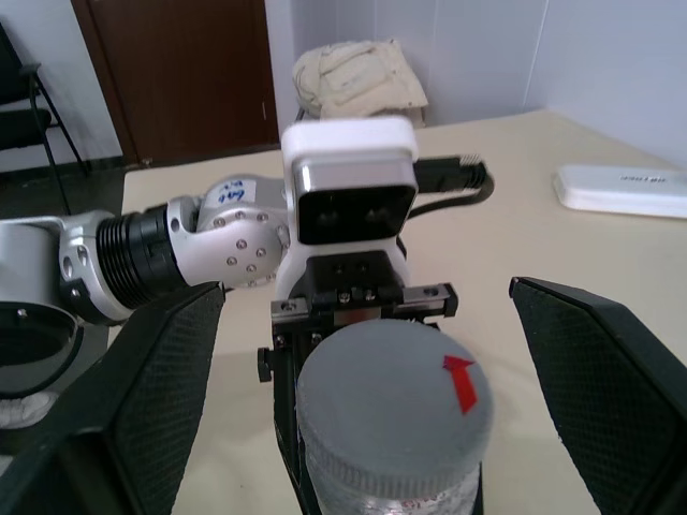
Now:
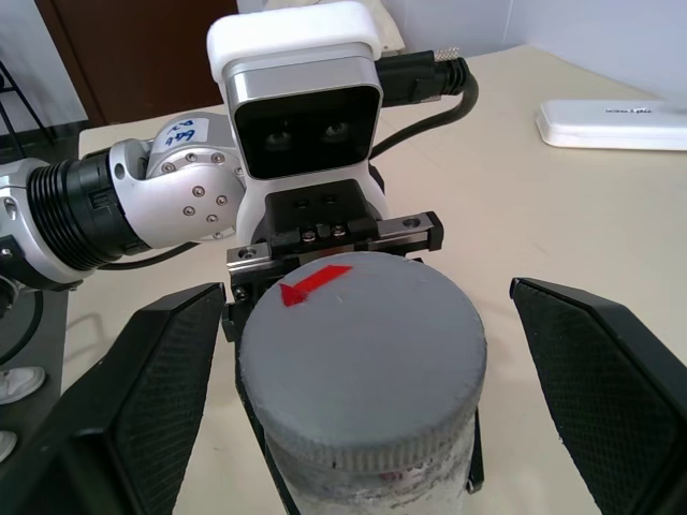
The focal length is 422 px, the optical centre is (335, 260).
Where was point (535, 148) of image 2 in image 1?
[552, 210]
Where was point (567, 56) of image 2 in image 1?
[584, 122]
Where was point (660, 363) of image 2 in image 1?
on the gripper
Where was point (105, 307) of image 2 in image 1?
hidden
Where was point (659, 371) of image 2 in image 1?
on the gripper
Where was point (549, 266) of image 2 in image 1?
hidden
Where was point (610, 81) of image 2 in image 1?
[626, 147]
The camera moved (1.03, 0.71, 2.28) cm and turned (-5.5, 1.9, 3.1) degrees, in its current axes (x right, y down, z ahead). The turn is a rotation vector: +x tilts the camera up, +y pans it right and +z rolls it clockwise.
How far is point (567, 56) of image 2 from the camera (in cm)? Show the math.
Same point in image 1: (584, 122)
Lens distortion: small
Corrected for the turn = (584, 122) rotated by (5.5, -1.9, -3.1) degrees = (566, 65)
Disparity in y = 65 - 56 = 9 px, too small to triangulate
Depth ≈ 71.4 cm
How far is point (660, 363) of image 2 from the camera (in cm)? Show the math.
Same point in image 1: it moves with the camera, so can't triangulate
Depth ≈ 6.2 cm
